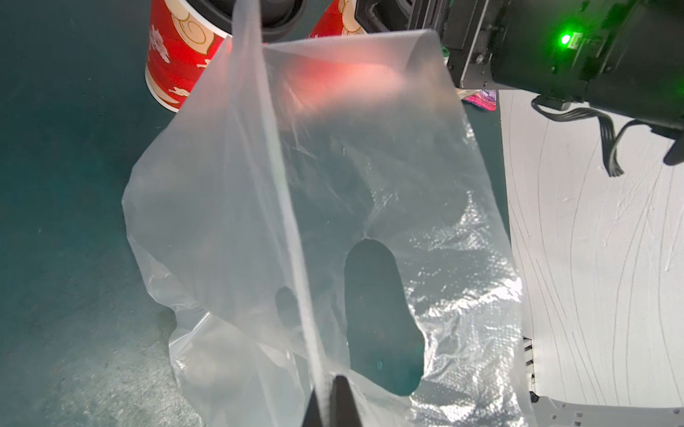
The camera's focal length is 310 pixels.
Operator: Give me the depth of the point at column 129, row 119. (Unit: cm) Answer in a sentence.
Robot: The estimated depth of the point at column 129, row 119 from the camera is 27.2 cm.
Operator: Give me the depth of the point at column 575, row 395. (Unit: cm) Answer in a sentence.
Robot: The estimated depth of the point at column 575, row 395 from the camera is 62.4 cm.
Operator: Give me the depth of the point at column 83, row 5. (Unit: cm) Answer in a sentence.
Robot: The estimated depth of the point at column 83, row 5 from the camera is 25.9 cm.
Operator: Give me the depth of the point at column 8, row 120. (Unit: cm) Answer in a sentence.
Robot: The estimated depth of the point at column 8, row 120 from the camera is 22.3 cm.
